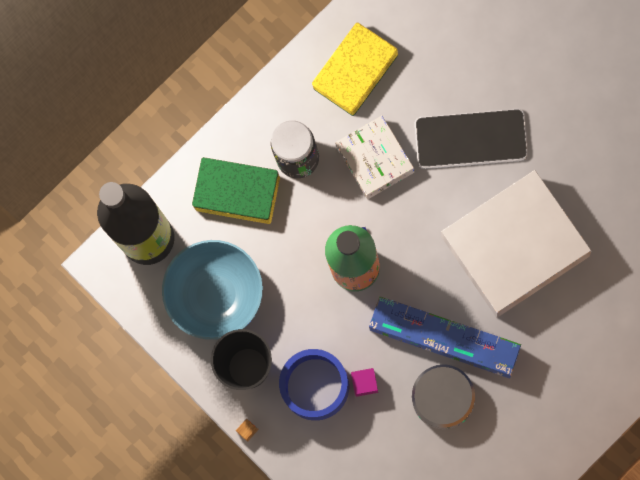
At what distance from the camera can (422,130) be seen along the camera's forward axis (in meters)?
2.83

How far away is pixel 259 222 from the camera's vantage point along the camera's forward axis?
2835 millimetres

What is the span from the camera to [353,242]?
262.5 centimetres

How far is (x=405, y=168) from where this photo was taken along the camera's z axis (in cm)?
280.6

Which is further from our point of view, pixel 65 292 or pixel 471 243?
pixel 65 292

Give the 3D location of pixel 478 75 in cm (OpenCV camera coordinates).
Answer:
(22.1, -23.0, 285.3)

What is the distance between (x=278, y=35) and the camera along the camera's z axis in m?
3.52

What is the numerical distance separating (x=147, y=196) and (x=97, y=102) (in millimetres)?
717

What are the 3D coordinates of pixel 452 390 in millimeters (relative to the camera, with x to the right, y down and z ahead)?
(178, 202, 2740)

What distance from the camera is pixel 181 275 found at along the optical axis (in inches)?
110.65

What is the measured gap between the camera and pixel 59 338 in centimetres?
345.4

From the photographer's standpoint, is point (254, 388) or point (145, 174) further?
point (145, 174)

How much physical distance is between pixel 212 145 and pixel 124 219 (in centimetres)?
28.6

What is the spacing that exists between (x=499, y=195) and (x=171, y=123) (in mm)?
902

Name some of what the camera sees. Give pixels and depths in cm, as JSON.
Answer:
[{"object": "bowl", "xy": [211, 289], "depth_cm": 281.9}, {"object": "box", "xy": [515, 243], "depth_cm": 275.7}]

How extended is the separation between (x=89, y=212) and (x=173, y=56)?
303 mm

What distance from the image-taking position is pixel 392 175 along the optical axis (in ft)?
9.20
